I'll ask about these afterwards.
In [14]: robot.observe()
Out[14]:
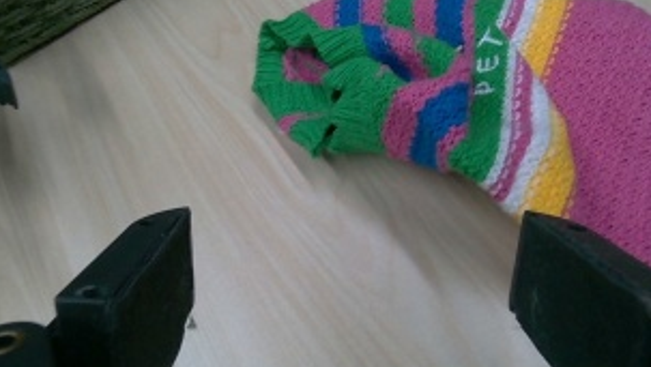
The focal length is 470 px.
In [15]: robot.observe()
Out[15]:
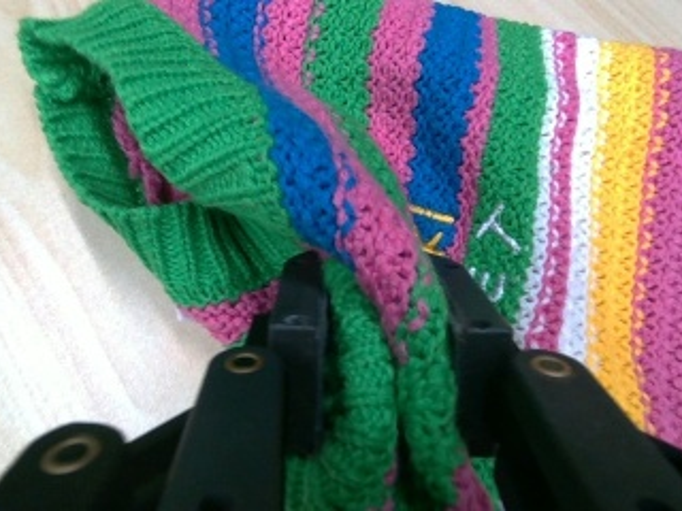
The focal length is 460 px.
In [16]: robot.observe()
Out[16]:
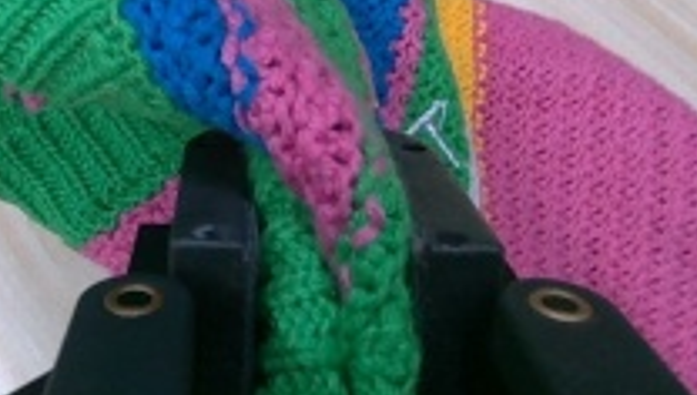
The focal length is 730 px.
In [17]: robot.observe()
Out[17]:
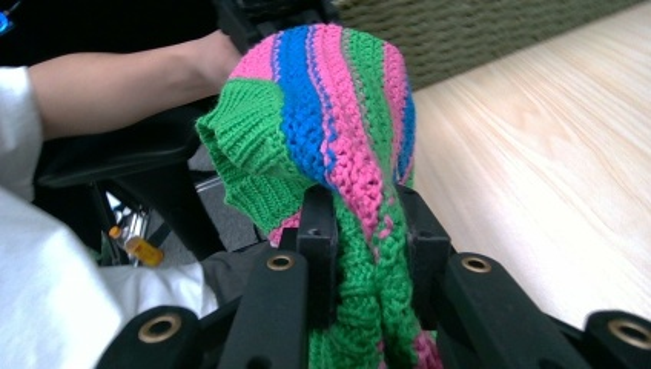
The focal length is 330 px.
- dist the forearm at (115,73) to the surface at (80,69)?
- Approximately 1.6 inches.
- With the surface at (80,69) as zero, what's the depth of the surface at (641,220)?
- About -5.0 inches.
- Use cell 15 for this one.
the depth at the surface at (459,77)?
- Close to 3.9 inches.
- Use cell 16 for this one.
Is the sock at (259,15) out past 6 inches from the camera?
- no
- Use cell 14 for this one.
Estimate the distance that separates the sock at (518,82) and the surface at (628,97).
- Around 2.5 inches.
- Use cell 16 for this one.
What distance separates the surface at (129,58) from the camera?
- Approximately 3.2 inches.
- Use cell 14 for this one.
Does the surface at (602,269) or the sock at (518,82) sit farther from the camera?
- The sock at (518,82), it's more distant.
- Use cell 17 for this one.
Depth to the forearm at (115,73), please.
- It's about 13.4 inches away.
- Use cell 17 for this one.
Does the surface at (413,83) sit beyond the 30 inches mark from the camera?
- no
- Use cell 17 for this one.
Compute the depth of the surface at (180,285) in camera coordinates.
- I'd say 15.7 inches.
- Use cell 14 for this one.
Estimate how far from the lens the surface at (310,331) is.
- 7.9 inches or so.
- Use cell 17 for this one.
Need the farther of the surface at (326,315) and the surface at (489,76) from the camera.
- My answer is the surface at (489,76).
